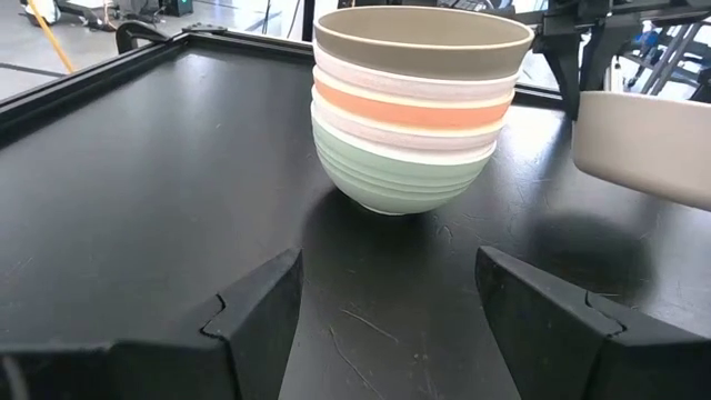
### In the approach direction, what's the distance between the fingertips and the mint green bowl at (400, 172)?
Estimated 13.0 centimetres.

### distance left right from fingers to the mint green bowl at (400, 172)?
From here, 1.7 centimetres right.

